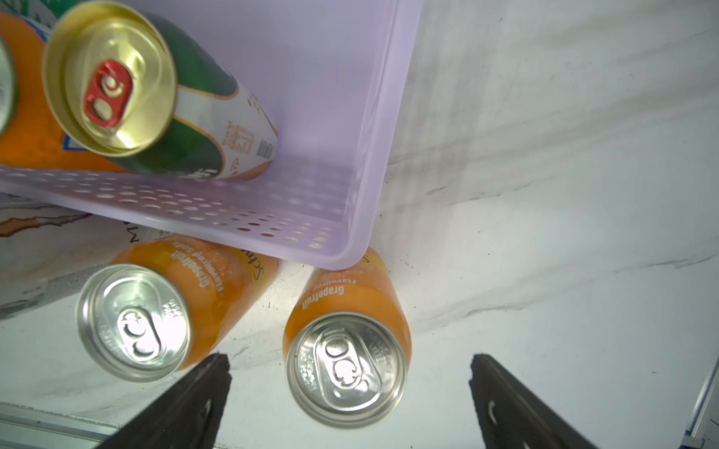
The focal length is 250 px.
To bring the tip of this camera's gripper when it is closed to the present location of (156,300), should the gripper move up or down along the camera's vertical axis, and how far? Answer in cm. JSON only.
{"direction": "up", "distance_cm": 1.9}

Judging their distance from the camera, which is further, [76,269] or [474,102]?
[474,102]

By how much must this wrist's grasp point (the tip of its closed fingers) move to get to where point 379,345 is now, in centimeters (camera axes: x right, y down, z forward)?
(1.2, -0.1, 1.5)

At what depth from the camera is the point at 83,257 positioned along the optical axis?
15.0 centimetres

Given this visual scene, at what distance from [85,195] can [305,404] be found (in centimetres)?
16.9

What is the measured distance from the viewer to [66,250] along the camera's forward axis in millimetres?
141

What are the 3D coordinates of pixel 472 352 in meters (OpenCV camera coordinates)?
(0.112, 0.109, 0.229)

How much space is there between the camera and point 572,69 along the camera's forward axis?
19.3 cm

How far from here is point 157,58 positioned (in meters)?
0.097

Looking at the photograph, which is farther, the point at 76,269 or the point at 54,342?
the point at 54,342

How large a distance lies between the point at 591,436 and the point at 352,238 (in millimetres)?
305

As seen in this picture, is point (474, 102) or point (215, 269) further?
point (474, 102)

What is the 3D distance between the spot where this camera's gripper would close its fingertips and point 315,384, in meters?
0.029

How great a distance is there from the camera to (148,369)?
11.8cm

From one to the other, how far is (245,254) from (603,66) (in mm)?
294

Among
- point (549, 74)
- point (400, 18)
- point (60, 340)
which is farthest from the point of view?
point (60, 340)

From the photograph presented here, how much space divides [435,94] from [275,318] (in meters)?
0.226

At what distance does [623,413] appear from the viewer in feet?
0.762

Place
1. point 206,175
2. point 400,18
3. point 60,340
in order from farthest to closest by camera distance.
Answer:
point 60,340
point 206,175
point 400,18

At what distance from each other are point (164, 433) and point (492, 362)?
10.3 cm

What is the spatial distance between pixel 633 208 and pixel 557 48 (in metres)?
0.137

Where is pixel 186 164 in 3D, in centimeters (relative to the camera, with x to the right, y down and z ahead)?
(-7.9, -2.7, 12.2)

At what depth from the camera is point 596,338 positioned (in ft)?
0.732

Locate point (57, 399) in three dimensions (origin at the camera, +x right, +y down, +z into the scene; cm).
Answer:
(-29.5, 16.5, 25.3)

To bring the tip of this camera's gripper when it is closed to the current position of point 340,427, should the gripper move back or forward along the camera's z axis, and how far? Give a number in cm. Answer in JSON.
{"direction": "forward", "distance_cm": 2.0}

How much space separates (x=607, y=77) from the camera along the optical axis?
193mm

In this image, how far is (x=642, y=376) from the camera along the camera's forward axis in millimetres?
227
